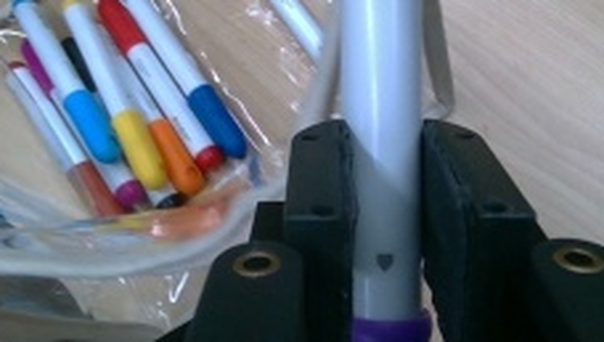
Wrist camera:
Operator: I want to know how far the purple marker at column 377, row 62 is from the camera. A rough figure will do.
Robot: I'd estimate 11 cm.
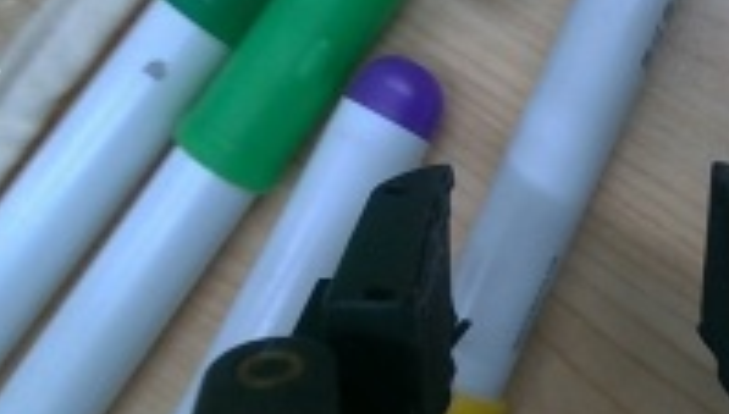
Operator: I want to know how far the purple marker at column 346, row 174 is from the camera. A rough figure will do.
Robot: I'd estimate 12 cm.
